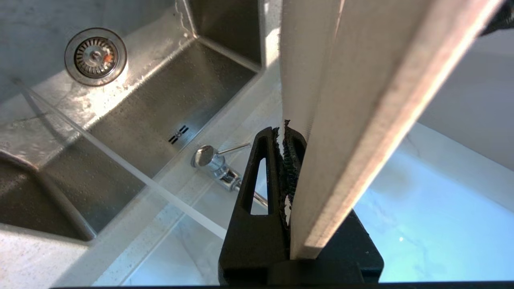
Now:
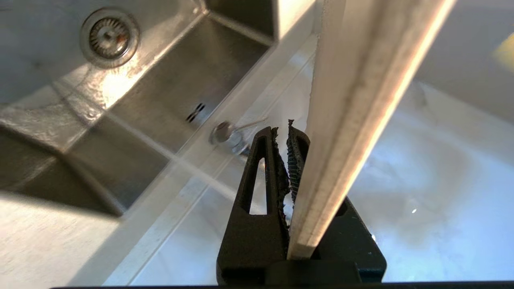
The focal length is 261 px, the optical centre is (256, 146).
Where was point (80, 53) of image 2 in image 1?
[64, 71]
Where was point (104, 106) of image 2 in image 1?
[84, 124]
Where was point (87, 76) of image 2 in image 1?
[69, 93]
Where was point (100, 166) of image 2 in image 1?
[75, 186]
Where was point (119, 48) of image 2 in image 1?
[106, 67]
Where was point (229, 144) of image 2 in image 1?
[211, 168]
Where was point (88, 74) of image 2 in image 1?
[69, 91]
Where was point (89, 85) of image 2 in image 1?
[70, 102]
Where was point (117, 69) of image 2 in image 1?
[102, 87]
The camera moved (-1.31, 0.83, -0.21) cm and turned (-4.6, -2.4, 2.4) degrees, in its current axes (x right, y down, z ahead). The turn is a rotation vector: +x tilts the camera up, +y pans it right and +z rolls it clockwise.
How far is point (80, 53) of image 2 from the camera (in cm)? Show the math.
Match in image 1: (64, 71)
Lens distortion: small
Corrected for the turn = (64, 71) rotated by (4.6, 2.4, -2.4) degrees = (72, 58)
Shift in x = 72 - 80 = -8 px, too small to triangulate
Depth by eye ~ 45.4 cm
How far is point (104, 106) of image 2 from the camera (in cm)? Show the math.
Match in image 1: (84, 124)
Lens distortion: small
Corrected for the turn = (84, 124) rotated by (4.6, 2.4, -2.4) degrees = (97, 110)
Shift in x = 97 - 104 = -7 px, too small to triangulate
Depth by eye ~ 53.7 cm
